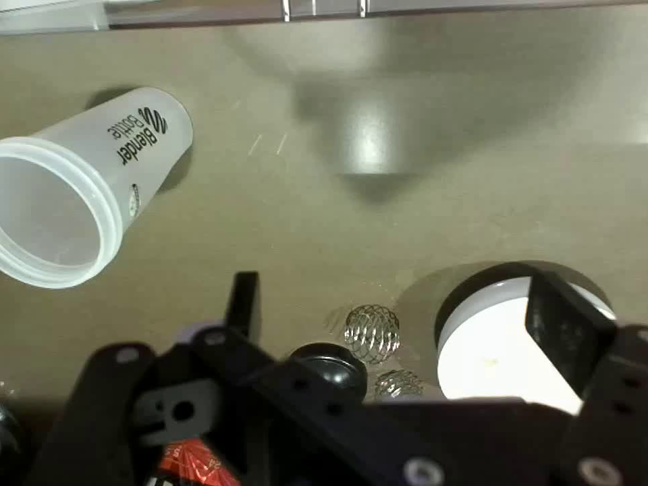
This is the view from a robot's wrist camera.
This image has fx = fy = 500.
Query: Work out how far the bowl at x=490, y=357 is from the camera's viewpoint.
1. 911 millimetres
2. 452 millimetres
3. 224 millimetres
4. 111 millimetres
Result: 2. 452 millimetres
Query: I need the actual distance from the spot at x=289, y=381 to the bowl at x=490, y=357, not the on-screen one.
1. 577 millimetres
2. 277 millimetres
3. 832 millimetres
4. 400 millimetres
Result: 4. 400 millimetres
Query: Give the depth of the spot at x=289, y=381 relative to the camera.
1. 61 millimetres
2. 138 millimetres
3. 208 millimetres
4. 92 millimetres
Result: 4. 92 millimetres
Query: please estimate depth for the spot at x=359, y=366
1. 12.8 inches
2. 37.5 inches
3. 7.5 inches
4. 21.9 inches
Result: 4. 21.9 inches
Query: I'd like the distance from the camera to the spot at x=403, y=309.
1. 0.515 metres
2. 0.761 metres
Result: 1. 0.515 metres
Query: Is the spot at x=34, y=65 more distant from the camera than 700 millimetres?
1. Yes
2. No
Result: 2. No
